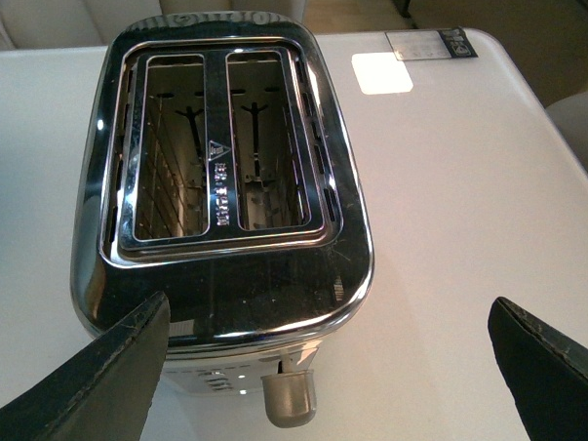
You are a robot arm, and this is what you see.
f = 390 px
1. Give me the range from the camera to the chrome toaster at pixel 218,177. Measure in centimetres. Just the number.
21.2
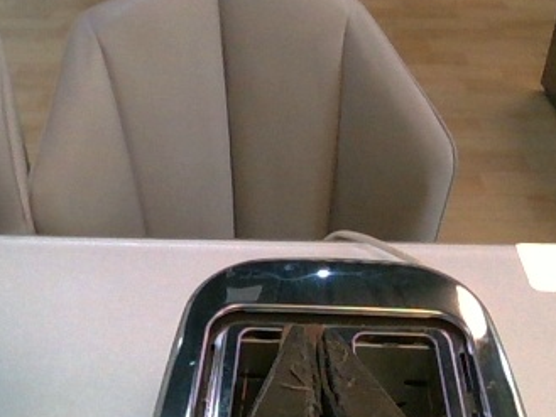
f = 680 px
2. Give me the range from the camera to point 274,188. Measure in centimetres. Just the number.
89.1
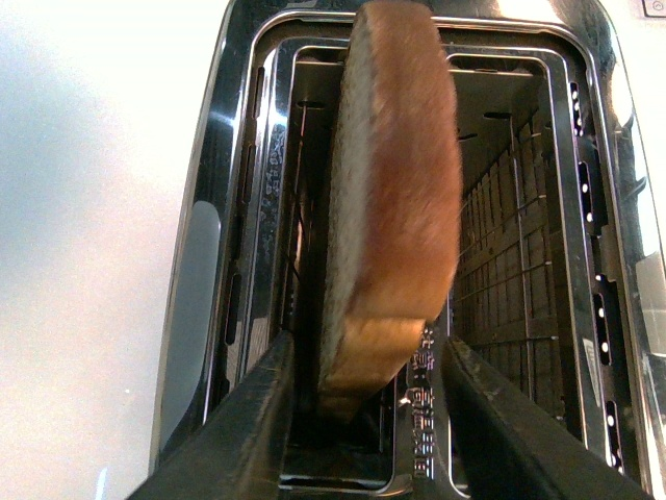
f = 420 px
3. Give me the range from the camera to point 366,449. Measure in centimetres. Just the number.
11.9
